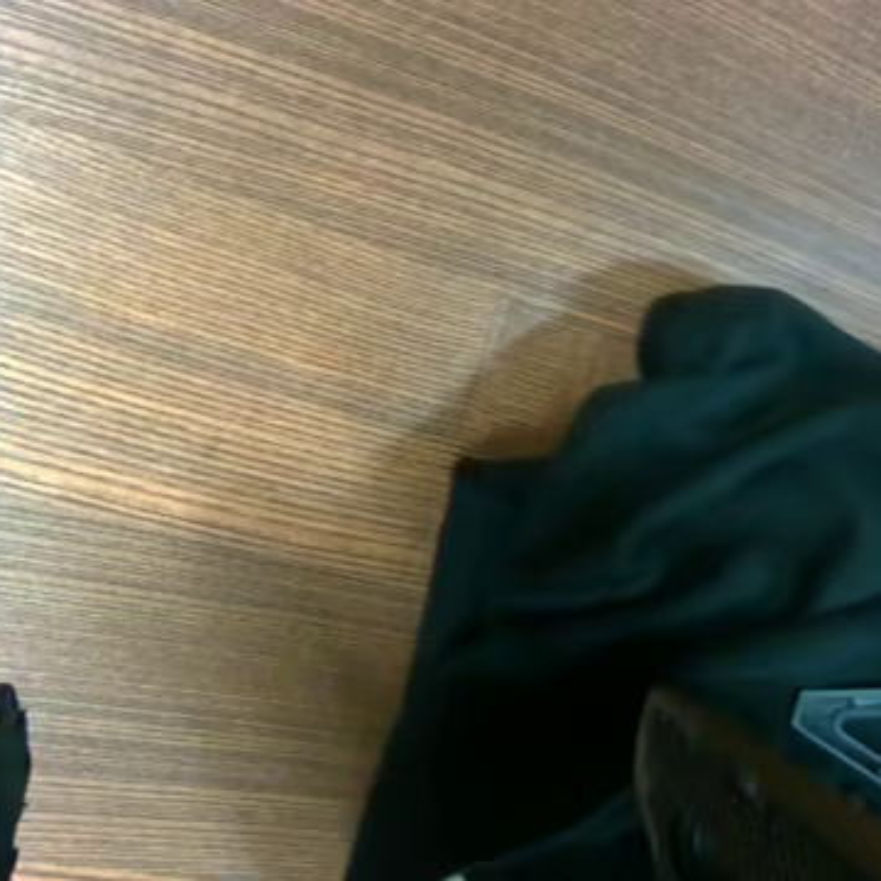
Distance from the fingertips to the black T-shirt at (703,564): 18.8 centimetres.
